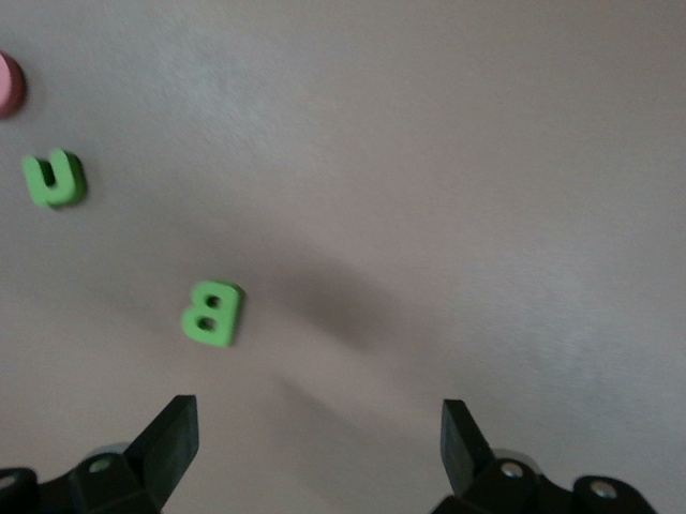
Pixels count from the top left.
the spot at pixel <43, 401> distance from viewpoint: 22.2 cm
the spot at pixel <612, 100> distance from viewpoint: 19.6 cm
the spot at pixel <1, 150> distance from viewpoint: 20.8 cm
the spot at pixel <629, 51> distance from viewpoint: 19.4 cm
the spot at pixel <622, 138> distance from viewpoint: 19.8 cm
